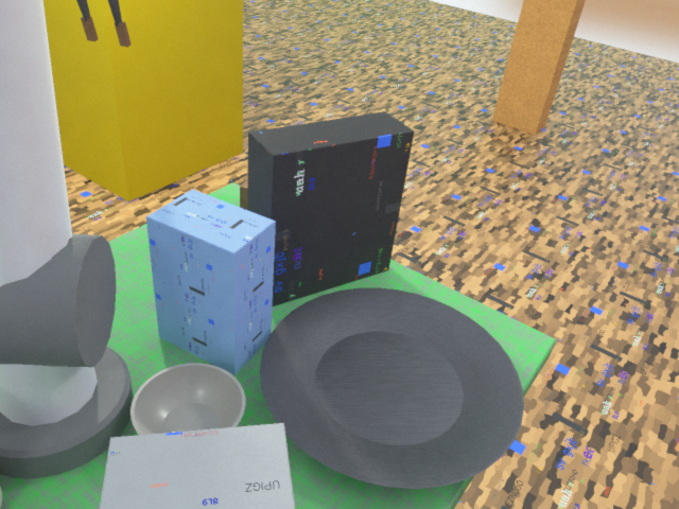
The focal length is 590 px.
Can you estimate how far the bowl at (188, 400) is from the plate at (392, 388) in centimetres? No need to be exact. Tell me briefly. 20 centimeters or so.
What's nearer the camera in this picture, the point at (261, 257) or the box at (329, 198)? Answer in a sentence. The point at (261, 257) is closer to the camera.
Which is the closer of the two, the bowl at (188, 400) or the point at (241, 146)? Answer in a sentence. Pretty sure it's the bowl at (188, 400).
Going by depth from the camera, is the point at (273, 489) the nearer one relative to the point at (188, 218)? Yes.
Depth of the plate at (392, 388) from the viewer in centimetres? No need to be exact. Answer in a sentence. The plate at (392, 388) sits about 59 centimeters away.
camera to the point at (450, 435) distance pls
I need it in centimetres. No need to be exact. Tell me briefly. Roughly 55 centimeters from the viewpoint.
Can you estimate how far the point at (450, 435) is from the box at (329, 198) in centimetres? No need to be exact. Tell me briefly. Looks like 27 centimeters.
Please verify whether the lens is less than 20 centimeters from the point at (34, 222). No.
